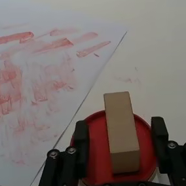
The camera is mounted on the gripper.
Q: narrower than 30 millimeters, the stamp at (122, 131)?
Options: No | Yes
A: Yes
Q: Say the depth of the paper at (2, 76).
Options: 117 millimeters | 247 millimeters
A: 247 millimeters
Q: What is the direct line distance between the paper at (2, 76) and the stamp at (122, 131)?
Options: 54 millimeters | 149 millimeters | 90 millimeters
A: 149 millimeters
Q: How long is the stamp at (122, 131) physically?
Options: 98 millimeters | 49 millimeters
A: 49 millimeters
